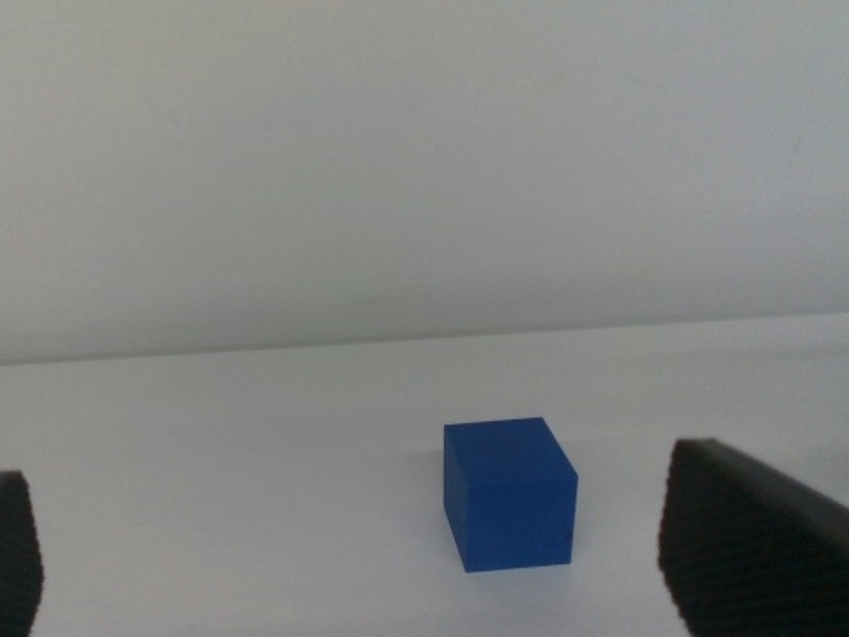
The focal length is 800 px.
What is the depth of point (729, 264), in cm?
63.3
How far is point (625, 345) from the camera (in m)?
0.573
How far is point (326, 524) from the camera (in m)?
0.414
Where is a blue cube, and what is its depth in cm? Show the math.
Pixel: (512, 478)
Opposite edges: (505, 422), (517, 566)
Apparent size = √((517 − 505)² + (566 − 422)²) = 144 px
Physical size ≈ 6.7 cm
Depth = focal length × physical size / apparent size = 800 × 6.7 / 144 = 37.2 cm
